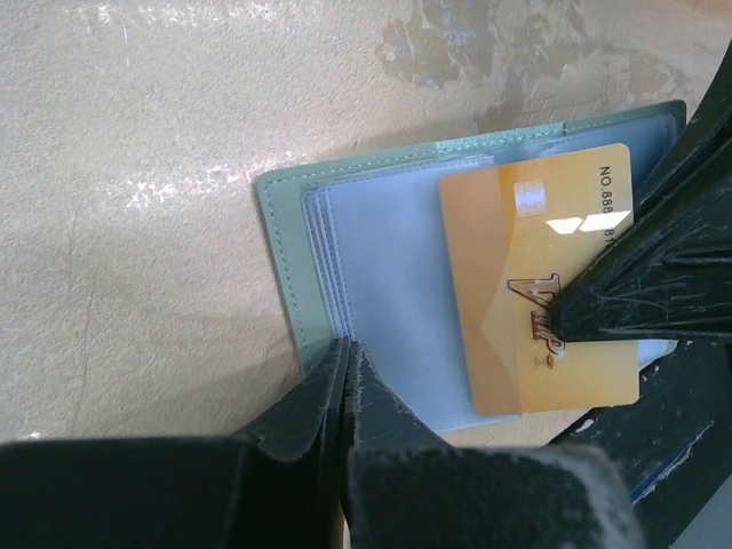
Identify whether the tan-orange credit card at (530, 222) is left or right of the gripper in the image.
right

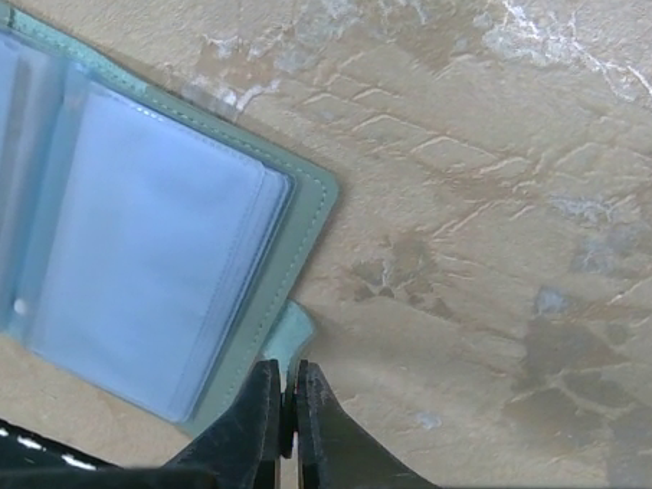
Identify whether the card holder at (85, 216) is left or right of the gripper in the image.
left

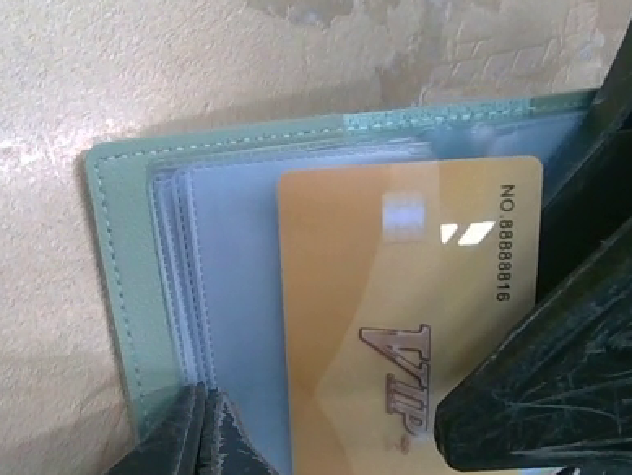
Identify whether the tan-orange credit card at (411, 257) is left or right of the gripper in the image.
right

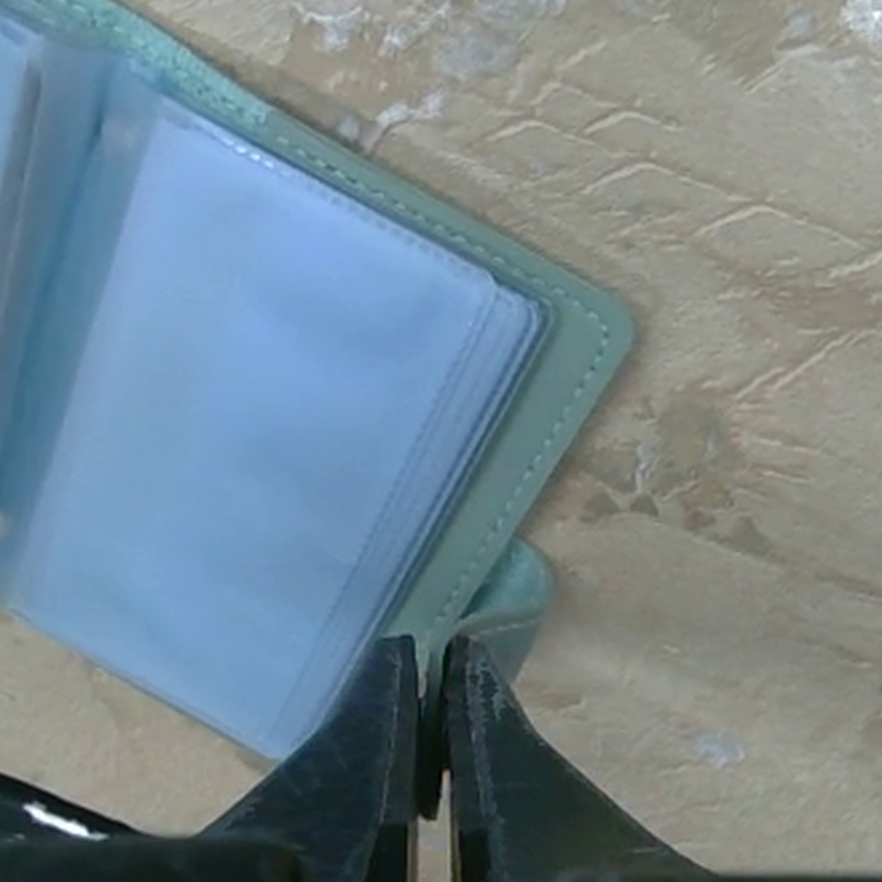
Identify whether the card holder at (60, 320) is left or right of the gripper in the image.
left

